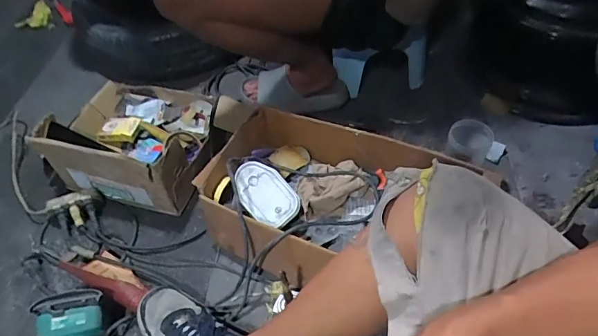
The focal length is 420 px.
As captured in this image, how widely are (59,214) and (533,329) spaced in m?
0.858

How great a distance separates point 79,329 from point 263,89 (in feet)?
2.106

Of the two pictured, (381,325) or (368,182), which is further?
(368,182)

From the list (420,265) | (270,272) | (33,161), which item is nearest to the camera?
(420,265)

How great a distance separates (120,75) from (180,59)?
0.580 feet

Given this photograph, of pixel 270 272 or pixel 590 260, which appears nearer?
pixel 590 260

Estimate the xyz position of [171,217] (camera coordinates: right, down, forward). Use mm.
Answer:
(-265, 103, 886)

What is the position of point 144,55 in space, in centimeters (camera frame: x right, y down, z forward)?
(-40.7, -29.6, 111.6)

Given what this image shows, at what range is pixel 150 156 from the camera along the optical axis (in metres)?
0.924

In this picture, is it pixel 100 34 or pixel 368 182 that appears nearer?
pixel 368 182

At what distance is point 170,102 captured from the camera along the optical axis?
1.065 meters

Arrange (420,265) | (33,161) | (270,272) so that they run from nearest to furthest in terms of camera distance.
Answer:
1. (420,265)
2. (270,272)
3. (33,161)

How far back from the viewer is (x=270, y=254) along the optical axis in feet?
2.347

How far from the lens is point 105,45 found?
1.082 meters

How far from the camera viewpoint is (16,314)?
76.0 cm

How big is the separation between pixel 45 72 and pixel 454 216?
120.3cm

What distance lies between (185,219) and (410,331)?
58.3 centimetres

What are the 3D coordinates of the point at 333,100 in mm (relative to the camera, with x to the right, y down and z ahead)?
(83, -164, 1028)

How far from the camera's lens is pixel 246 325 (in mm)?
726

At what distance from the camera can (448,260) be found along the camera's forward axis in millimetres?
389

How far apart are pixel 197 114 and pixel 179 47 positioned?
20.0cm

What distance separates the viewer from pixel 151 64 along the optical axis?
3.757 feet

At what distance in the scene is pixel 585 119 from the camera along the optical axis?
3.191 ft
